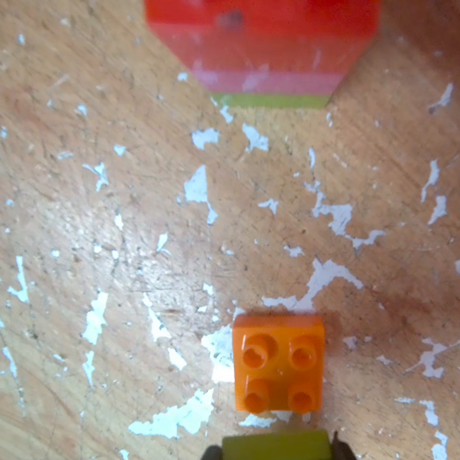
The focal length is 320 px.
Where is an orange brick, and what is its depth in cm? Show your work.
Pixel: (279, 346)
Edge pixels: (278, 316), (278, 409)
Apparent span = 409 − 316 = 93 px
True span ≈ 3.1 cm
Distance = focal length × true span / apparent span = 320 × 3.1 / 93 = 10.7 cm
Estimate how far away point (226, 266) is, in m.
0.114
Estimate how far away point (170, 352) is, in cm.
12.4
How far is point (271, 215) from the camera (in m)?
0.109
